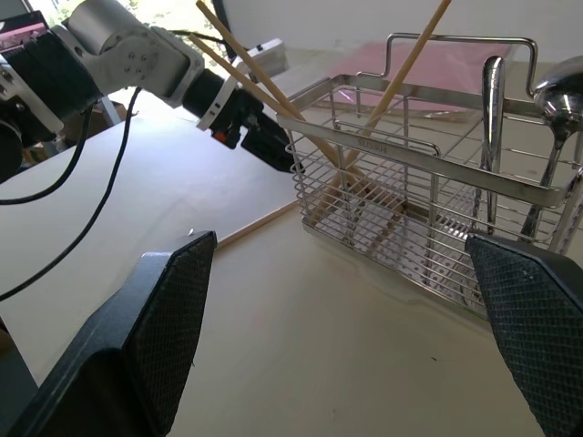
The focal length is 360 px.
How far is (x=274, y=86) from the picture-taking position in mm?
286

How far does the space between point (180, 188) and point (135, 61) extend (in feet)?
0.694

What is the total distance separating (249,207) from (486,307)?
357 millimetres

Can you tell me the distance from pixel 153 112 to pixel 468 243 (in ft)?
2.532

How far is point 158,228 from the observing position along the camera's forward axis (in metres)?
0.439

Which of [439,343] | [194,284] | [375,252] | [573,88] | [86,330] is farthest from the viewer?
[375,252]

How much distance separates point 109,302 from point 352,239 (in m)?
0.294

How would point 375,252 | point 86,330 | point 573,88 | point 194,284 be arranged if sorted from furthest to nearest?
point 375,252 → point 573,88 → point 194,284 → point 86,330

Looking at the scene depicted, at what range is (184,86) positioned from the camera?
349mm

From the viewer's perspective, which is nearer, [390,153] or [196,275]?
[196,275]

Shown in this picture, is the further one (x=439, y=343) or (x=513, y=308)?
(x=439, y=343)

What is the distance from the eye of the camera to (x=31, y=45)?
276 mm

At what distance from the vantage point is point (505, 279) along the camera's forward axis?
0.082 m

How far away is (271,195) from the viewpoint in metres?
0.442

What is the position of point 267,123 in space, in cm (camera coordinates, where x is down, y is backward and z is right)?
(-10.2, -38.4, -2.1)

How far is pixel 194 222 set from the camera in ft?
1.423

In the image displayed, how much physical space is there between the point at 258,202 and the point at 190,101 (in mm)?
140

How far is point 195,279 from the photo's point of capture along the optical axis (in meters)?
0.084

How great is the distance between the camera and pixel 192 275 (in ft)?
0.270

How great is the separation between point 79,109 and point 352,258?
0.276 meters

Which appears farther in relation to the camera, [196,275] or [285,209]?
[285,209]

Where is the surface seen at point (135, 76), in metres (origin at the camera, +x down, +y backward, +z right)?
(-0.129, -0.323, -0.137)

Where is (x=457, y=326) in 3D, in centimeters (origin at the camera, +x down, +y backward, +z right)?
(8.0, -26.6, 12.7)
